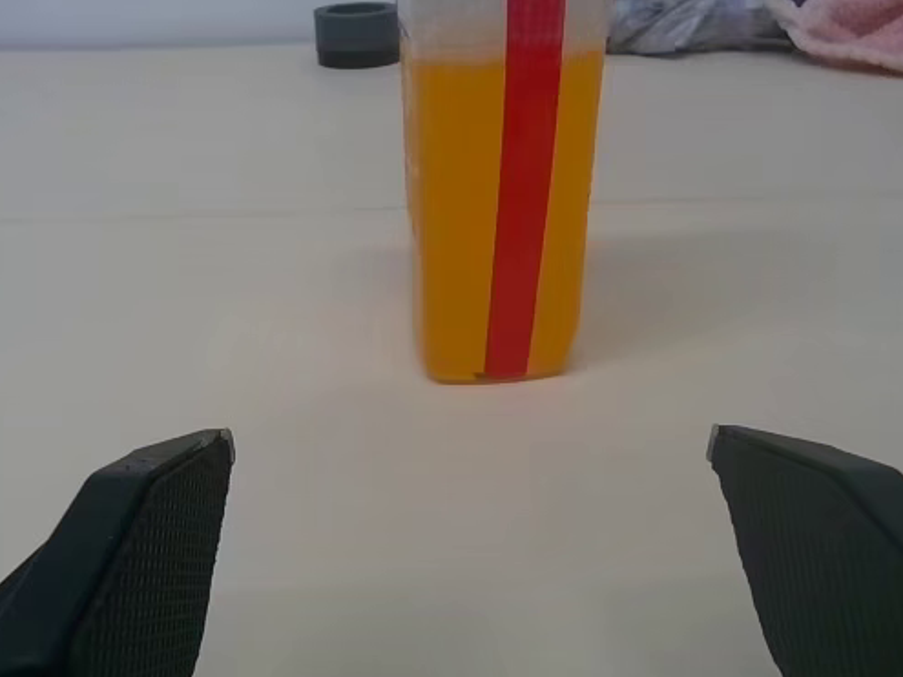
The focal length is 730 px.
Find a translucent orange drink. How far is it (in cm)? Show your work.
Location: (458, 221)
Edge pixels: (405, 160), (591, 169)
Span in the image = √((591 − 405)² + (169 − 160)²) = 186 px
True span ≈ 4.5 cm
Depth = focal length × true span ÷ span in the image = 730 × 4.5 ÷ 186 = 17.7 cm
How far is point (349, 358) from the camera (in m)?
0.213
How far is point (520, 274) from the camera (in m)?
0.184
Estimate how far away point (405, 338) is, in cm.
22.2
